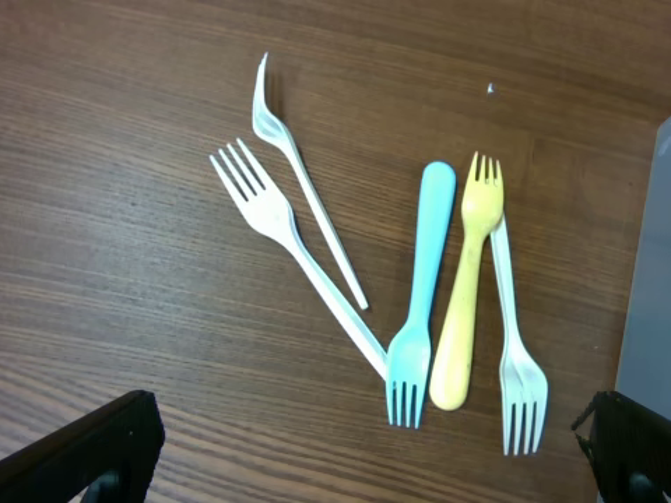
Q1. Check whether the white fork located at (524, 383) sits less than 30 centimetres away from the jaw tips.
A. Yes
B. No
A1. A.

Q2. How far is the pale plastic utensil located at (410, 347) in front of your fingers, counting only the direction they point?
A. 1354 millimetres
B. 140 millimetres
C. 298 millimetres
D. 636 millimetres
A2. B.

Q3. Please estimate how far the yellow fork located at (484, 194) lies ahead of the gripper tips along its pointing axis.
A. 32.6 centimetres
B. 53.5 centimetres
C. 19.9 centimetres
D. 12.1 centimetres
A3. C.

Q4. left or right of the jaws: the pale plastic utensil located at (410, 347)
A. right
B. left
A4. A.

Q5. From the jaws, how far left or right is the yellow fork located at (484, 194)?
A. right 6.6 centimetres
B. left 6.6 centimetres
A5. A.

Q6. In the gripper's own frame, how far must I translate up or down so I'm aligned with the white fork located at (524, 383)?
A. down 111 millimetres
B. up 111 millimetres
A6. A.

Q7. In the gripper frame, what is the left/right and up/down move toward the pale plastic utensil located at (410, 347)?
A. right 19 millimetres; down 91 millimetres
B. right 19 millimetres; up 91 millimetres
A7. A.

